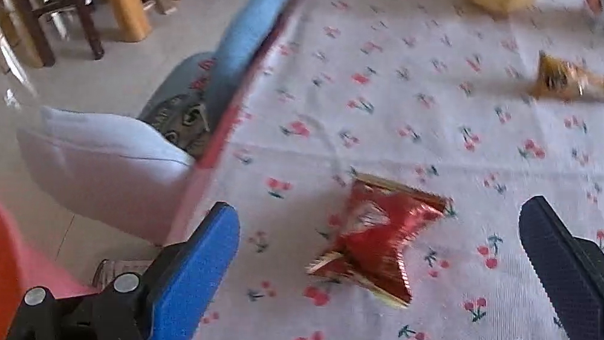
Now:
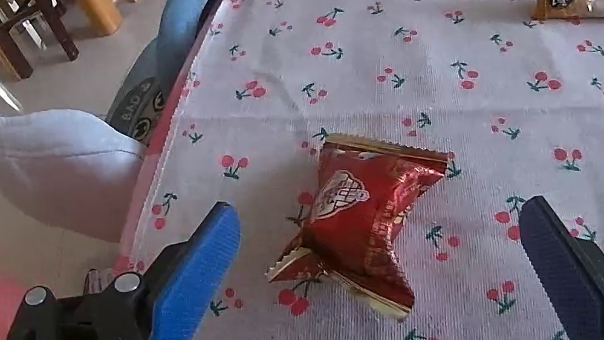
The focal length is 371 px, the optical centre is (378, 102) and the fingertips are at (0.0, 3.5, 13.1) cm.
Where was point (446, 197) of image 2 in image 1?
[442, 231]
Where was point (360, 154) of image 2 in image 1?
[382, 191]
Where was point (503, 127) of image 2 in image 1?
[493, 183]
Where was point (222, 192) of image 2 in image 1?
[265, 206]
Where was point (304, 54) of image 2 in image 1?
[341, 105]
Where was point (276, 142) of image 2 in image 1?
[314, 174]
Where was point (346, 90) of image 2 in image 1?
[374, 139]
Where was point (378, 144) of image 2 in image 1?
[395, 185]
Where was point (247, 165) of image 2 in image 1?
[289, 188]
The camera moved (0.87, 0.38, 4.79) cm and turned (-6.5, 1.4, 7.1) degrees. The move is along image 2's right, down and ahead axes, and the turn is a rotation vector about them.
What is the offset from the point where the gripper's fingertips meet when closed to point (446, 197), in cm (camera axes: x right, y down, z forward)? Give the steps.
Same point in image 1: (442, 231)
Lens distortion: too large to triangulate
Depth ≈ 14.3 cm
Right of the camera ≈ 2.7 cm
Down from the camera ≈ 3.8 cm
From the fingertips = (right, down, depth) − fingertips = (2.7, 3.8, 14.3) − (0.0, 3.5, 13.1) = (2.7, 0.3, 1.2) cm
Is that point where the fingertips would close? maybe
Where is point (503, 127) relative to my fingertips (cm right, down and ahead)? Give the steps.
Same point in image 1: (493, 183)
Lens distortion: too large to triangulate
Depth ≈ 16.2 cm
Right of the camera ≈ 5.7 cm
Down from the camera ≈ 1.2 cm
From the fingertips = (right, down, depth) − fingertips = (5.7, 1.2, 16.2) − (0.0, 3.5, 13.1) = (5.7, -2.3, 3.1) cm
Is that point where the fingertips would close? no
